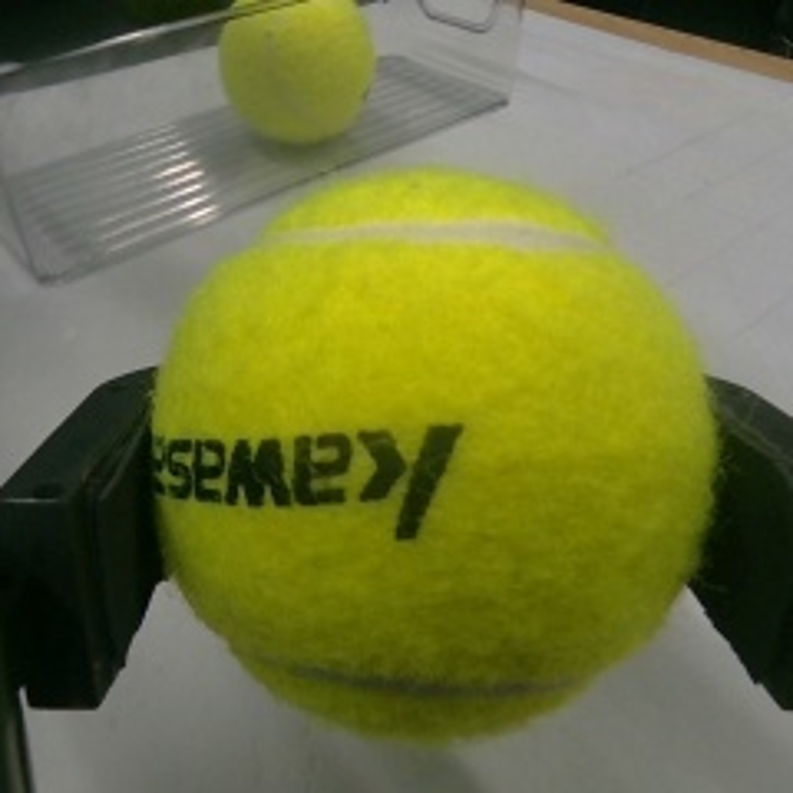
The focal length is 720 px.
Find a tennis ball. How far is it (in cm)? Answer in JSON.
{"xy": [437, 431], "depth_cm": 5.4}
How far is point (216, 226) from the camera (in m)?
0.276
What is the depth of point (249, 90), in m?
0.258
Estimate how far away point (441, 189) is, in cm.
6.7
